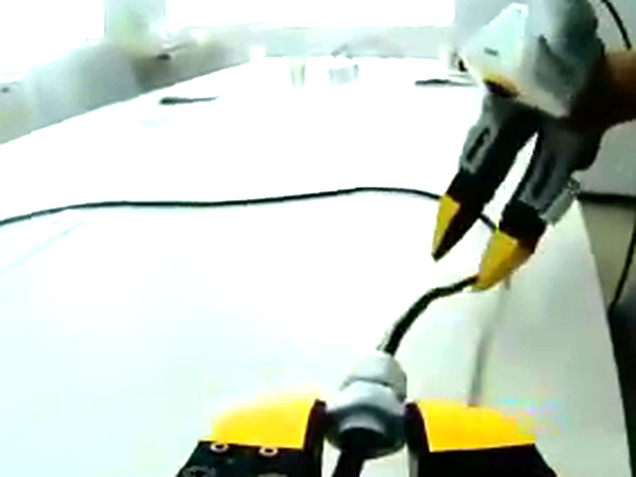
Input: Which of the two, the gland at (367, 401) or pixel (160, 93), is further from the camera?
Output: Pixel (160, 93)
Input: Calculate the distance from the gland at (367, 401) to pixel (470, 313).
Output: 0.258 m
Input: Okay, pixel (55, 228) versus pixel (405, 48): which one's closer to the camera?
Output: Pixel (55, 228)
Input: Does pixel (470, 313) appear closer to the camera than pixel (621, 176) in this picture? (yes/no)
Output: Yes
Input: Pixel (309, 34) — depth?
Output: 2.532 m
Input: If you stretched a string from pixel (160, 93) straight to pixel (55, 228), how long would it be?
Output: 0.974 m
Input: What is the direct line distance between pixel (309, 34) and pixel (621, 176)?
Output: 1.954 m
